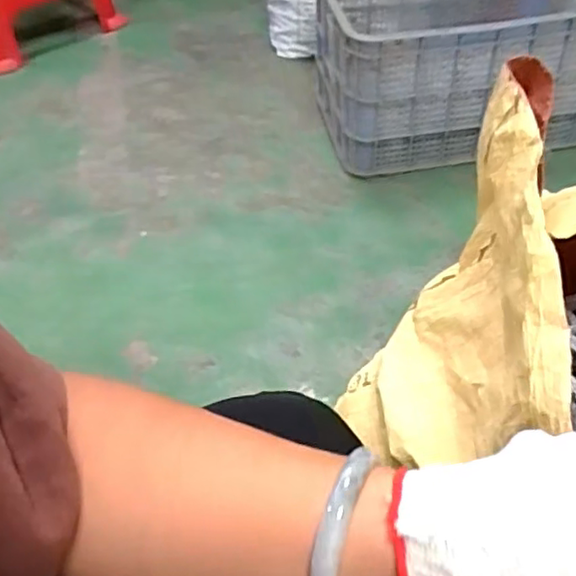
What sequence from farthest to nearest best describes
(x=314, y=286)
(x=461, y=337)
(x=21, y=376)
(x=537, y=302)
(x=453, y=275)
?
(x=314, y=286) → (x=453, y=275) → (x=461, y=337) → (x=537, y=302) → (x=21, y=376)

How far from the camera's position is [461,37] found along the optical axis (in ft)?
3.601

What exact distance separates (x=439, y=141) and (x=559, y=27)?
0.276m

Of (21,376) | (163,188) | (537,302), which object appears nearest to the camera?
(21,376)

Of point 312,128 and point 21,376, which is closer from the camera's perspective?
point 21,376

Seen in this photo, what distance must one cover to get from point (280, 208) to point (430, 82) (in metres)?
0.346

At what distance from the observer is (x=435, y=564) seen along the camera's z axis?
0.226 m

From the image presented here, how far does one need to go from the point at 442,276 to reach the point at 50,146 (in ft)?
3.442

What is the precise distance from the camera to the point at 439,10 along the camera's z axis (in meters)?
1.418

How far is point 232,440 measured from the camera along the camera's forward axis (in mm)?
285

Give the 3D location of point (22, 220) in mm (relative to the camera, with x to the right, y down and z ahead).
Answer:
(-462, -115, 1212)

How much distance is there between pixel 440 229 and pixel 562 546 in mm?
907

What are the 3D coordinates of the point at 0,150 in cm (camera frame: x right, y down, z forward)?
(-57.3, -27.2, 140.4)

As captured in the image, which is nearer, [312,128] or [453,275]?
[453,275]

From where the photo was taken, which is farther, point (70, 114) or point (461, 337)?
point (70, 114)

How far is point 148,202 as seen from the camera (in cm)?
128.2

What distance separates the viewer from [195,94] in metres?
1.528

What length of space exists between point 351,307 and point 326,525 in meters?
0.778

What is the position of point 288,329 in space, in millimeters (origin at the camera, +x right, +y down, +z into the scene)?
(2, 64, 991)

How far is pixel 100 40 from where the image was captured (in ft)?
5.606

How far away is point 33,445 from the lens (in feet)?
0.853

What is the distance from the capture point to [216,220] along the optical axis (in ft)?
4.063

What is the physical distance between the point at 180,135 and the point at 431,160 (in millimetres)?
526
